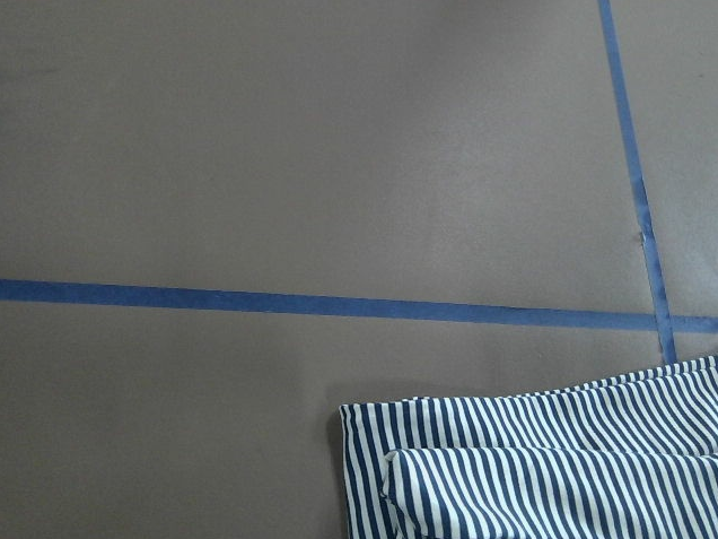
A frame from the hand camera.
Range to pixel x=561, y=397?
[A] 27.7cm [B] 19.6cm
A
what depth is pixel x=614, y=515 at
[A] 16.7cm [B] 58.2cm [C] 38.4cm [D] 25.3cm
D
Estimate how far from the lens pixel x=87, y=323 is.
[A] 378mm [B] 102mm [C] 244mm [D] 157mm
C
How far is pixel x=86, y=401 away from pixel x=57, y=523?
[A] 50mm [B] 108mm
A
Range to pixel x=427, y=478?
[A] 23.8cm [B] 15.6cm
A
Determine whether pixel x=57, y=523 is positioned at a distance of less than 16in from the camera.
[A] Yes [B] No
A
